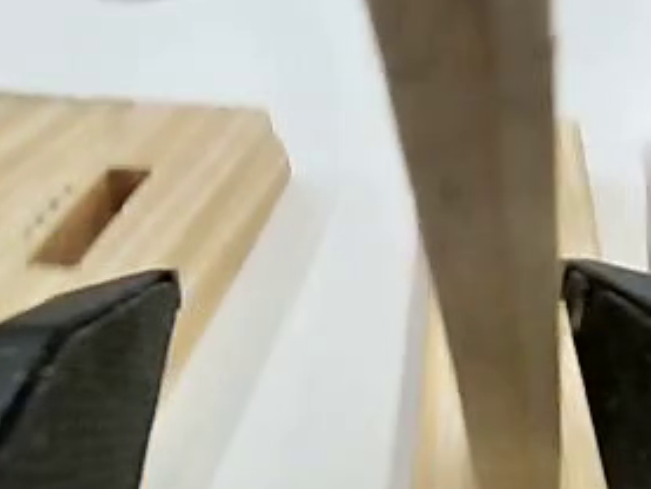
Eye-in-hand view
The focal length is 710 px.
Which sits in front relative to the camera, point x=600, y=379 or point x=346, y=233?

It looks like point x=600, y=379 is nearer.

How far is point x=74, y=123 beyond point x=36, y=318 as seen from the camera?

0.151 m, approximately.

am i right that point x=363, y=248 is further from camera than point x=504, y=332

yes

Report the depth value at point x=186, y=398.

I'd say 0.175 m.

